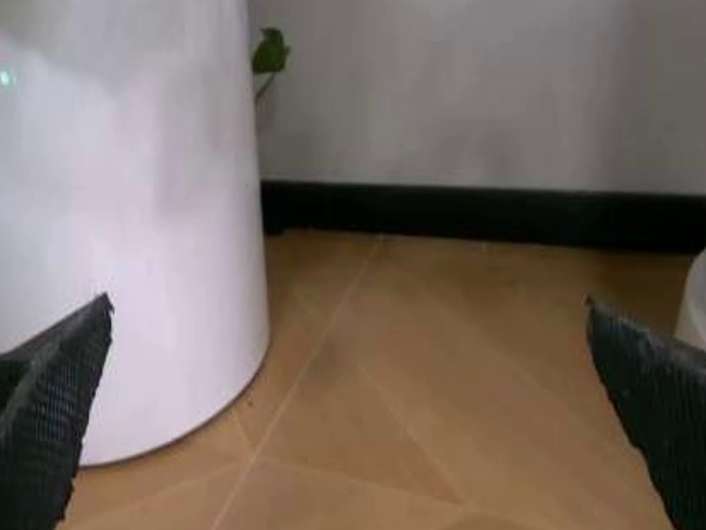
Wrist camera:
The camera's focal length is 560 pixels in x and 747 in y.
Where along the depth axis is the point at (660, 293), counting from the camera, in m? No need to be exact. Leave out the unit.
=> 0.68
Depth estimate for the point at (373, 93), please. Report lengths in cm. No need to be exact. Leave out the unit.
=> 83
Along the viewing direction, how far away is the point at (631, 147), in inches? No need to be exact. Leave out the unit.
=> 29
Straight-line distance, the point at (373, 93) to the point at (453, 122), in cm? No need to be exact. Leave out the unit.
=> 12
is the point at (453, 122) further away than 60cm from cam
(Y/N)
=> Y.
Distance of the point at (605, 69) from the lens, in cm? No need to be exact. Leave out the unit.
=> 73
